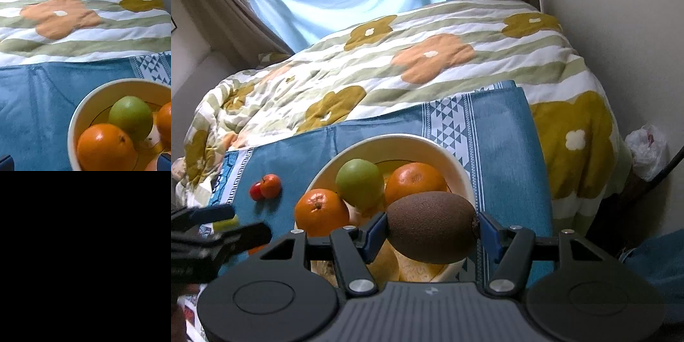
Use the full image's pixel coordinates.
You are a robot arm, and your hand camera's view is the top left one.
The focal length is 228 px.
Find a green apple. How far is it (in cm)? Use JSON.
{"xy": [130, 114], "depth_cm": 25.0}
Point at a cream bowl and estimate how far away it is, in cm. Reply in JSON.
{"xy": [89, 103], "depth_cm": 27.6}
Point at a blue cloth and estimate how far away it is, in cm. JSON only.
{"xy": [28, 101], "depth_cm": 30.4}
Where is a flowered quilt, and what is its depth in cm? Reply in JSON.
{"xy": [28, 15], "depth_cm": 75.9}
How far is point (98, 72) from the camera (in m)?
0.360
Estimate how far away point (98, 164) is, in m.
0.214
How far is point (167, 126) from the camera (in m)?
0.263
